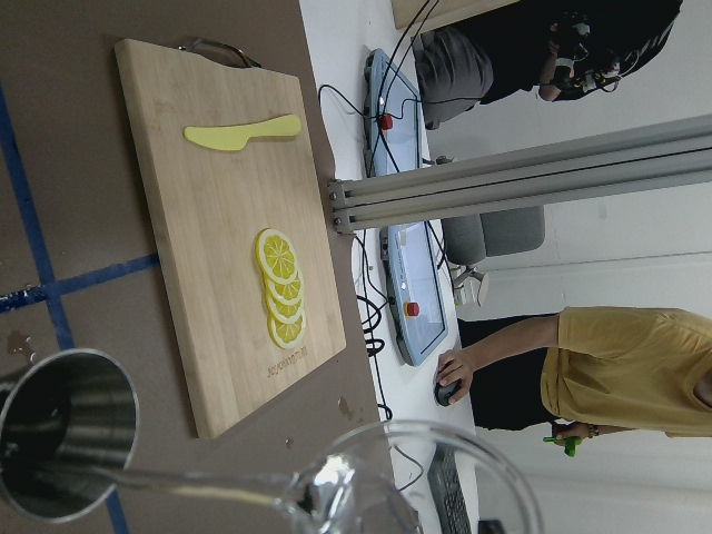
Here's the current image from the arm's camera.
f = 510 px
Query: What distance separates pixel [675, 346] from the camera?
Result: 121.2 centimeters
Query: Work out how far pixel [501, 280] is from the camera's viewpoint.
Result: 257.6 centimeters
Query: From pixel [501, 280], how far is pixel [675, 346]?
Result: 136.9 centimeters
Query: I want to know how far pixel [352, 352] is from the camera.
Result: 68.0 centimeters
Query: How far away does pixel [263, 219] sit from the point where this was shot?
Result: 51.7 centimeters
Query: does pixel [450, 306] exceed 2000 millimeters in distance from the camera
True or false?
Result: false
